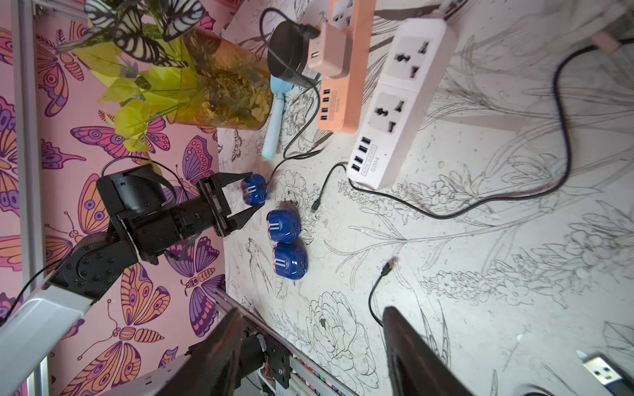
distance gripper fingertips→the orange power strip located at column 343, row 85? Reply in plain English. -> roughly 25.3 cm
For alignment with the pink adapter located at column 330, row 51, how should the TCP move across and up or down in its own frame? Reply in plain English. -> The gripper should go 1.8 cm right and 10.9 cm up.
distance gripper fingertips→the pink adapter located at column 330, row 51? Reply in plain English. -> roughly 24.2 cm
